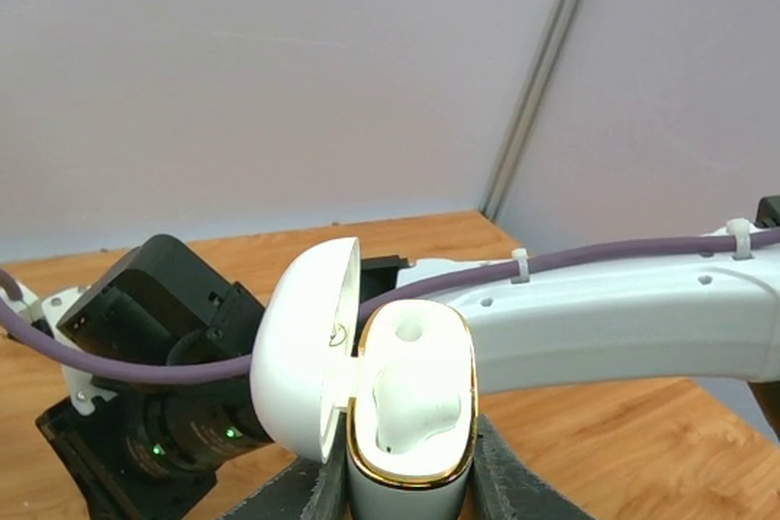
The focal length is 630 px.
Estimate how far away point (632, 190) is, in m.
0.890
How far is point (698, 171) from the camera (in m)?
0.814
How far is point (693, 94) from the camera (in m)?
0.795
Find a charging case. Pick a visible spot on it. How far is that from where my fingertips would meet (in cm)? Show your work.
Where the fingertips would meet: at (411, 424), depth ≈ 14.9 cm
Charging case: at (403, 387), depth ≈ 10.5 cm
Forward = object depth − fingertip depth = 10.5 − 14.9 = -4.4 cm
Right of the fingertips ≈ -0.1 cm
Down from the fingertips ≈ -1.1 cm
Total distance = √(forward² + right² + down²) = √((-4.4)² + (-0.1)² + (-1.1)²) = 4.5 cm
